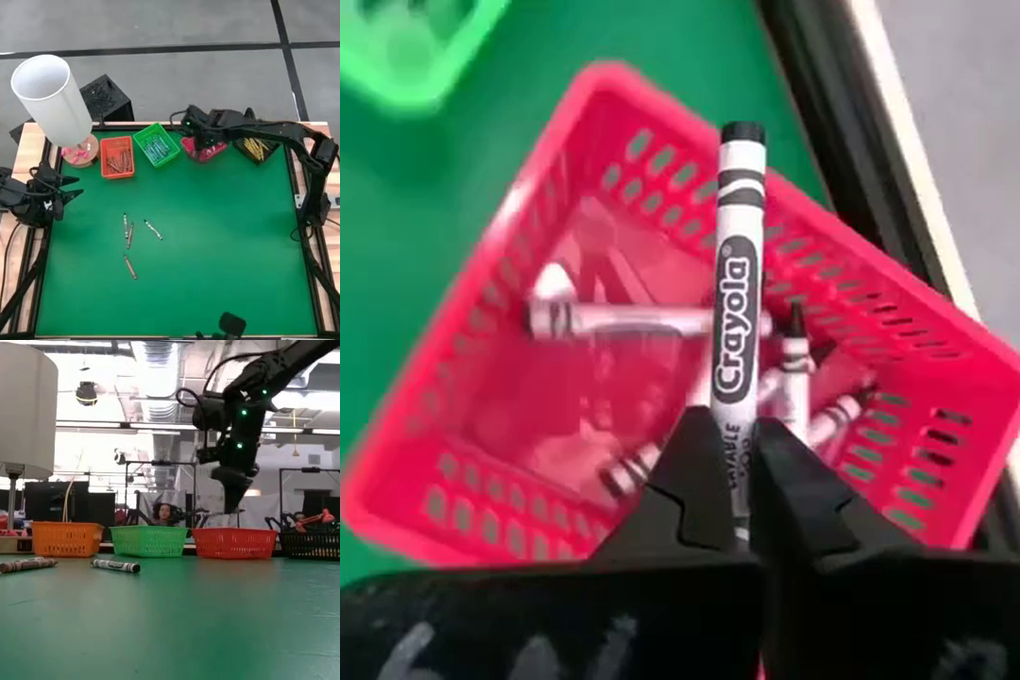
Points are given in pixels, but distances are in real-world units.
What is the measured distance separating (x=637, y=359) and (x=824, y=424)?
2.77 inches

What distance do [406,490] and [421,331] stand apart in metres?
0.049

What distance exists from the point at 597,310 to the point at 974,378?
117mm

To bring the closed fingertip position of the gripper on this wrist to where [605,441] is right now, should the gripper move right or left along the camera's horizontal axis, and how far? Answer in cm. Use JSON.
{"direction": "left", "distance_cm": 3.2}

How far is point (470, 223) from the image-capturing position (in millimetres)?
176

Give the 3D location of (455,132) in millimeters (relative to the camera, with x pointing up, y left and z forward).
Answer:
(59, 65, 175)

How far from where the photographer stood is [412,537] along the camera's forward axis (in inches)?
4.91

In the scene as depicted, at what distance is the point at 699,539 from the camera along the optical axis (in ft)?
0.209

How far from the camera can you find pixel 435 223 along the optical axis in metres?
0.171

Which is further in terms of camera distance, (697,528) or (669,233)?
(669,233)

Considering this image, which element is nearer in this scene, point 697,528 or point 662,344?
point 697,528

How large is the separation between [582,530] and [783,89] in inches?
6.26

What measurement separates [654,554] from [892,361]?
0.545 feet

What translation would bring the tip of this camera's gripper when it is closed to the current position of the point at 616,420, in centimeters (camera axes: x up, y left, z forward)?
(-0.6, 2.9, 8.1)

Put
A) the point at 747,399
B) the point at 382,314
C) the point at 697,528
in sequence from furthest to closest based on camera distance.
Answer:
the point at 382,314 > the point at 747,399 > the point at 697,528

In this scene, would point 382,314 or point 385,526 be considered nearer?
point 385,526

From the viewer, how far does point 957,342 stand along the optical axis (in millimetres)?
174

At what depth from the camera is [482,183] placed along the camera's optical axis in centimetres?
17.7

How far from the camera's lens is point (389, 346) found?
0.556ft

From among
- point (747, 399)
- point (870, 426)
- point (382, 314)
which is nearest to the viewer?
point (747, 399)

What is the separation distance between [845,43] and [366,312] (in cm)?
16.7

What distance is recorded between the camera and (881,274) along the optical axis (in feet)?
0.518

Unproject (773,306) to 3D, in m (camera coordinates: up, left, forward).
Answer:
(0.011, -0.032, 0.209)

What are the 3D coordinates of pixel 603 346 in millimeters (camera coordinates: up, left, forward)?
(-2, 24, 189)

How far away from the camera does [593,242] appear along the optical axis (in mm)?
186

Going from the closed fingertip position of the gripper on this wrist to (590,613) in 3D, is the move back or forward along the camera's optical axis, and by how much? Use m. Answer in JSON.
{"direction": "back", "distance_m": 0.073}

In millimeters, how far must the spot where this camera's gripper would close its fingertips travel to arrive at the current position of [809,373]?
107
